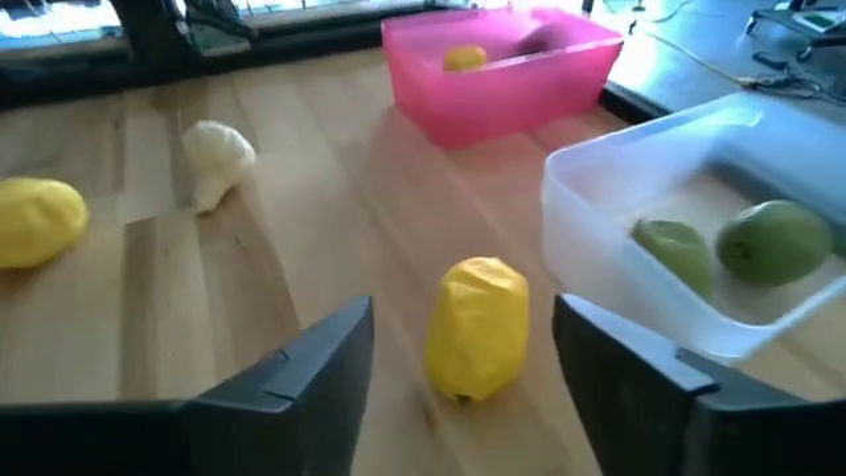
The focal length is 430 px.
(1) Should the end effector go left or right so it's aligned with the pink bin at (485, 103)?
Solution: right
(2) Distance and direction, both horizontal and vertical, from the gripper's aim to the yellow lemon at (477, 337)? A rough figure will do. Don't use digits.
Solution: right by one centimetre, down by five centimetres
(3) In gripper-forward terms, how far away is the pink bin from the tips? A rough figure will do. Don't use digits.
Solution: twenty-five centimetres
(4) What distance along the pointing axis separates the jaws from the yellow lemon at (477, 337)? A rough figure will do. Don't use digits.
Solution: six centimetres
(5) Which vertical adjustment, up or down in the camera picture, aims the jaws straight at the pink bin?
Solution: up
